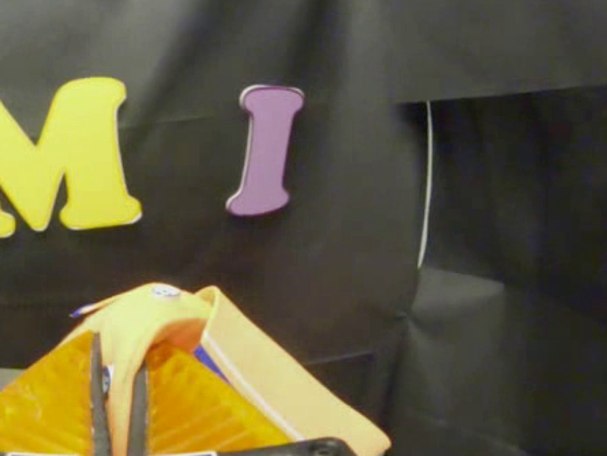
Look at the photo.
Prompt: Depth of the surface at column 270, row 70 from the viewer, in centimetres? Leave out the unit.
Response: 70.5

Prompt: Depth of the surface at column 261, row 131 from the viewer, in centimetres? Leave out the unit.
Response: 73.5

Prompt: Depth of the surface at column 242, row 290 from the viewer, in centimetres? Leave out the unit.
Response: 81.8

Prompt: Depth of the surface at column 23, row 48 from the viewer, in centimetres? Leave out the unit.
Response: 51.2

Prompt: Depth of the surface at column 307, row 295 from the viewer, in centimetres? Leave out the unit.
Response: 88.6

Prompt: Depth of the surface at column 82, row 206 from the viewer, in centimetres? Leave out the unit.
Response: 63.0

